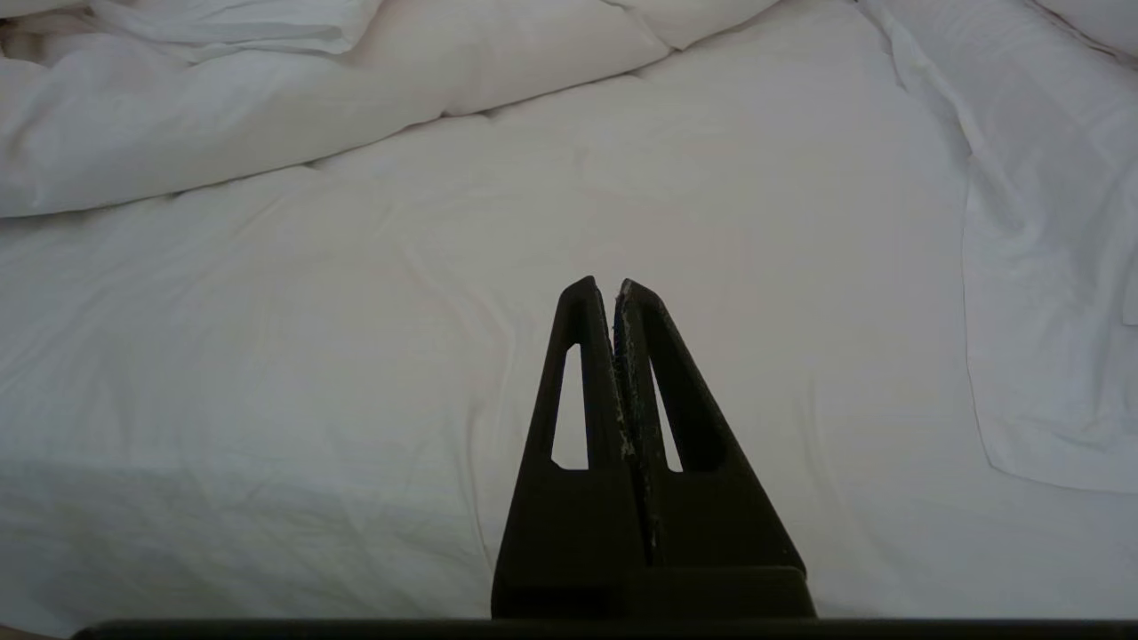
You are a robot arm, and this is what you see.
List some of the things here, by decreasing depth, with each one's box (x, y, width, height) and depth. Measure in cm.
- white pillow: [865, 0, 273, 492]; 44.5 cm
- white duvet: [0, 0, 1138, 635]; 35.1 cm

